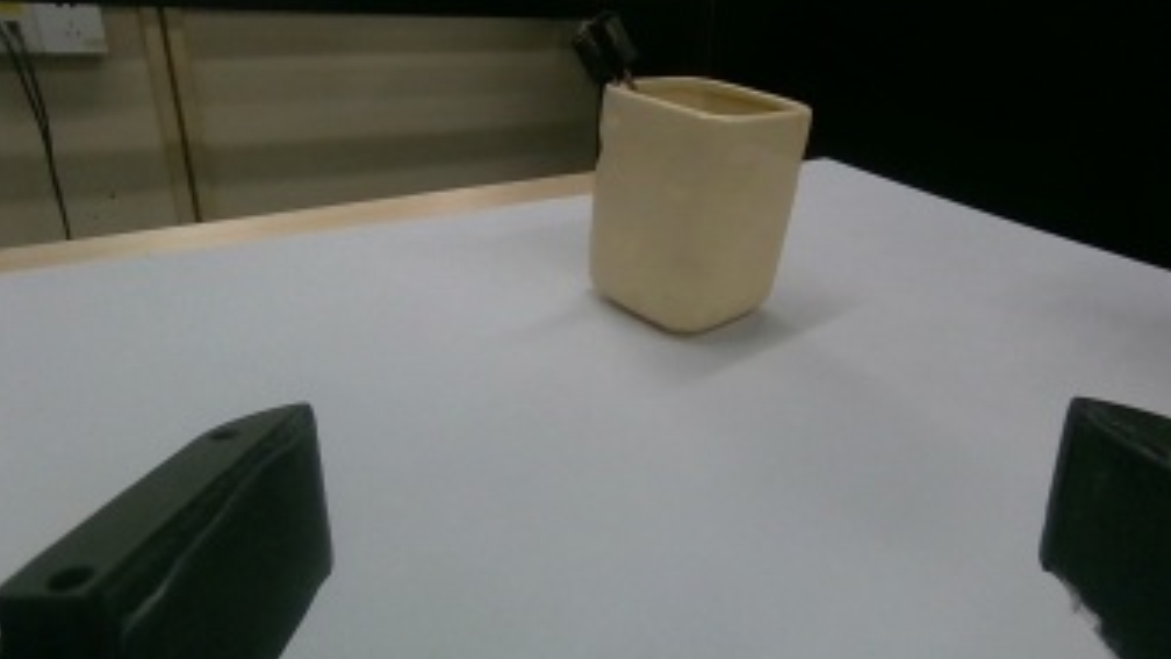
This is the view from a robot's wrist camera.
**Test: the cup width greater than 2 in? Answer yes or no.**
Yes.

